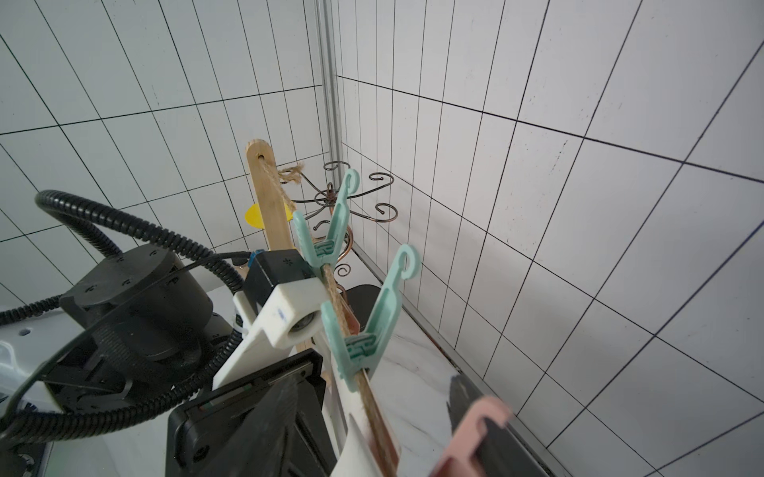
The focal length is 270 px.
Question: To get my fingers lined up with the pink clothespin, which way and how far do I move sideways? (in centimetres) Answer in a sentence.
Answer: It comes to 2.7 cm to the right.

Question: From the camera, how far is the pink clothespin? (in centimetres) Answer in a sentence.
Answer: It's about 7.4 cm away.

